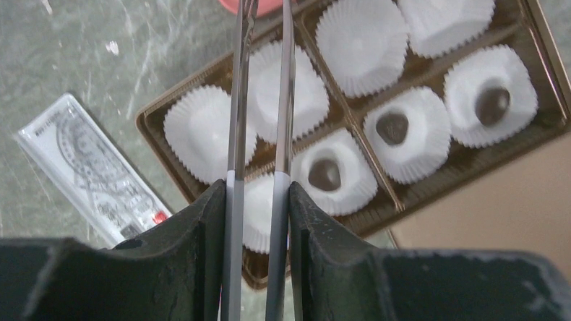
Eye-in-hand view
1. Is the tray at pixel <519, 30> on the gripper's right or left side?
Right
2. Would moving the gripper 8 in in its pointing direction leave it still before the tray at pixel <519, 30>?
No
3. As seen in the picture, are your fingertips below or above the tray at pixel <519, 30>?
Below
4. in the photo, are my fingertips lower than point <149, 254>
No
